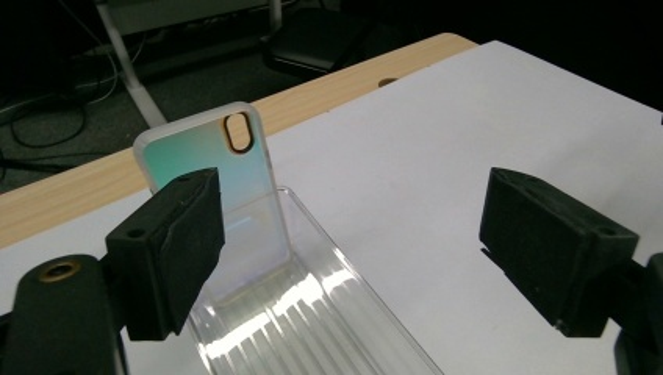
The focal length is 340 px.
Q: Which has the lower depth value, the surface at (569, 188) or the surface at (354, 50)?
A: The surface at (569, 188).
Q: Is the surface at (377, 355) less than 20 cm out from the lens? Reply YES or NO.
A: NO.
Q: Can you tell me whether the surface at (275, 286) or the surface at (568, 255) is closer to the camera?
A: The surface at (568, 255).
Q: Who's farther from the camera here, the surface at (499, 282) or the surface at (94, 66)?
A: The surface at (94, 66).
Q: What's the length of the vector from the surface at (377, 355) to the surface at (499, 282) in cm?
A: 12.8 cm.
